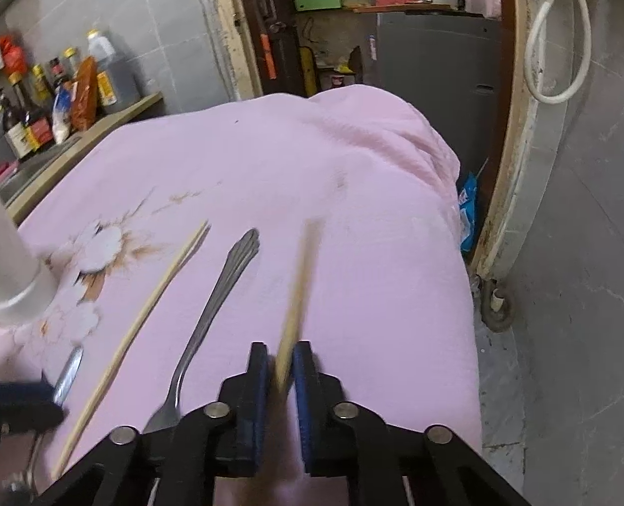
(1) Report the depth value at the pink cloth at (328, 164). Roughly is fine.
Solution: The camera is 0.23 m from the pink cloth at (328, 164).
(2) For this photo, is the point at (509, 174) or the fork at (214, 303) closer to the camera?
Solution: The fork at (214, 303) is nearer.
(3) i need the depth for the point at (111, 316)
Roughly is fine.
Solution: Roughly 0.16 m from the viewpoint.
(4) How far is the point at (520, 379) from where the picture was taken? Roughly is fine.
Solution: Roughly 0.73 m.
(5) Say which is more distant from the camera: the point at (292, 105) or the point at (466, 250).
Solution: The point at (466, 250), by depth.
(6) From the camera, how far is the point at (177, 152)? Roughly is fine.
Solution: I'd estimate 0.30 m.
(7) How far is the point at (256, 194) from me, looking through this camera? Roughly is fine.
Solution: About 0.22 m.
